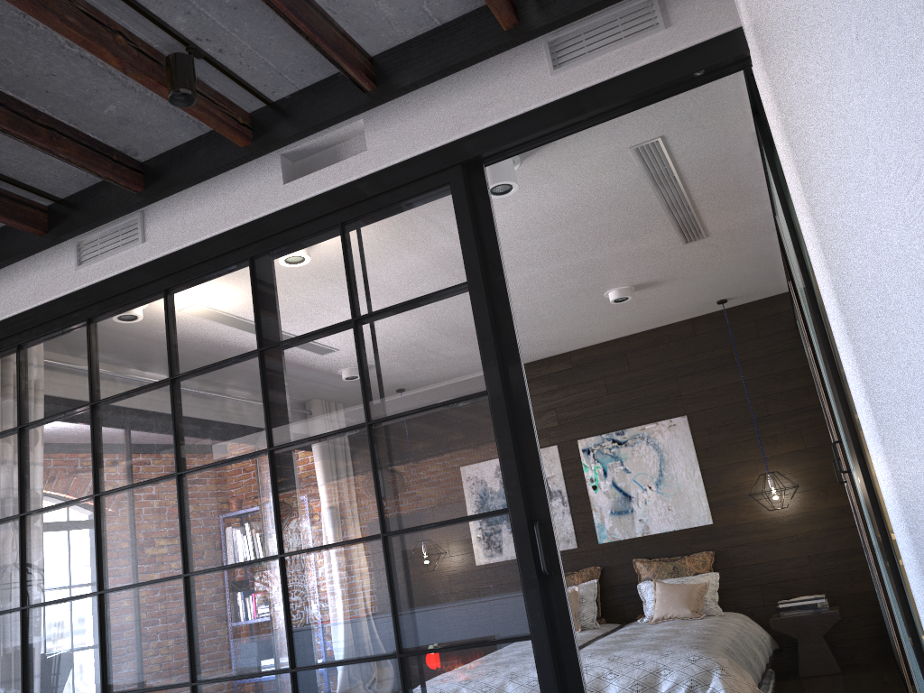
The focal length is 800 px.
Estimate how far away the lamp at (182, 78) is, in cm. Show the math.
Edge pixels: (179, 52), (182, 109)
Physical size ≈ 17.4 cm
Size in pixels = √((182 - 179)² + (109 - 52)²) = 57 px
Depth = focal length · physical size / size in pixels = 800 · 17.4 / 57 = 244.2 cm
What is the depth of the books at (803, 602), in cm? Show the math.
Edge pixels: (777, 604), (828, 601)
Physical size ≈ 35.6 cm
Size in pixels = √((828 - 777)² + (604 - 601)²) = 51 px
Depth = focal length · physical size / size in pixels = 800 · 35.6 / 51 = 558.4 cm
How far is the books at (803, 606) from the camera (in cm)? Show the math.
Edge pixels: (777, 607), (828, 603)
Physical size ≈ 35.8 cm
Size in pixels = √((828 - 777)² + (607 - 603)²) = 51 px
Depth = focal length · physical size / size in pixels = 800 · 35.8 / 51 = 561.6 cm
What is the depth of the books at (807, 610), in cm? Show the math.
Edge pixels: (779, 614), (829, 608)
Physical size ≈ 35.3 cm
Size in pixels = √((829 - 779)² + (614 - 608)²) = 50 px
Depth = focal length · physical size / size in pixels = 800 · 35.3 / 50 = 564.8 cm
